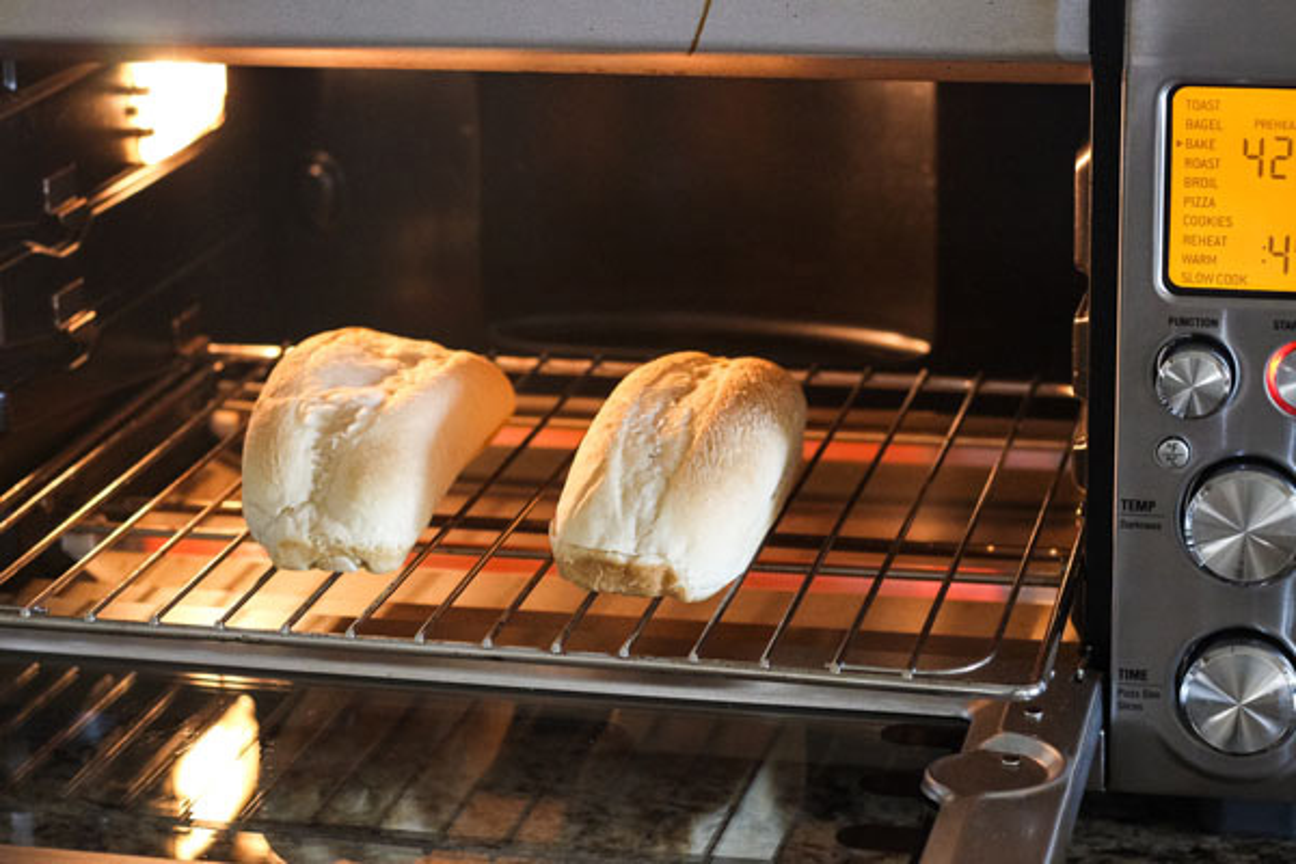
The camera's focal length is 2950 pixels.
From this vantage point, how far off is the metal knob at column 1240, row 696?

It's 99.8 cm away.

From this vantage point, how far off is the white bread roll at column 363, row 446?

It's 111.6 cm away.

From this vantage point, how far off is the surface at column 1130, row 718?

It's 101.4 cm away.

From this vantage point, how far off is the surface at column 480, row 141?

It's 129.8 cm away.

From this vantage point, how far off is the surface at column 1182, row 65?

It's 95.7 cm away.

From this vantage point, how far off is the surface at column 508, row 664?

It's 103.0 cm away.

